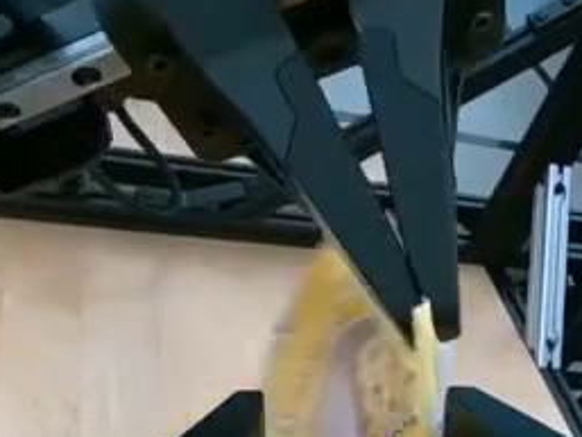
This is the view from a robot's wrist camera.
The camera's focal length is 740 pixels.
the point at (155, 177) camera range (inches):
21.4
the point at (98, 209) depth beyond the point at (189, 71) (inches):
14.2
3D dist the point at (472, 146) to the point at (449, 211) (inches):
105.9
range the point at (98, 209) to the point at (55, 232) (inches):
1.3
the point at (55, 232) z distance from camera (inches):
19.8
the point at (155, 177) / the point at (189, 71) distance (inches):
15.8
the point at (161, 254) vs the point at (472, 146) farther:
point at (472, 146)
